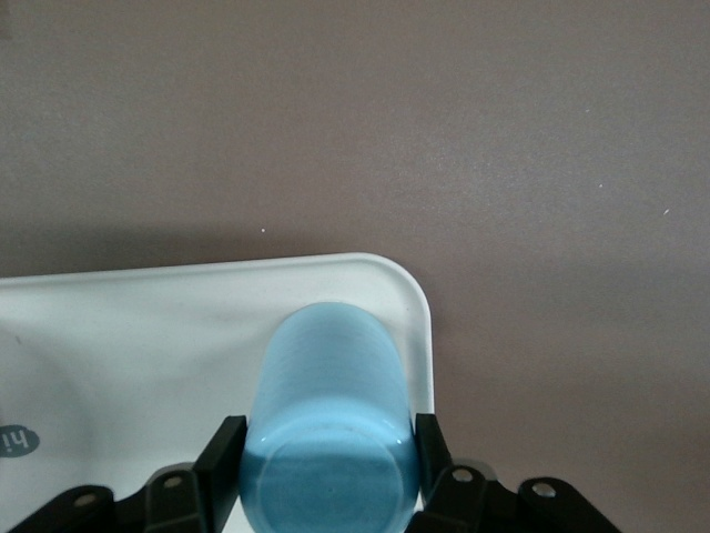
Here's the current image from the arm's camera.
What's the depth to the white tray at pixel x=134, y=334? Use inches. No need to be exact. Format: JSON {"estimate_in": 8}
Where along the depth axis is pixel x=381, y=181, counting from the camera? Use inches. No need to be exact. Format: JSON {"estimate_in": 8}
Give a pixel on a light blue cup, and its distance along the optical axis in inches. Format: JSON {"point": [327, 422], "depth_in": 5}
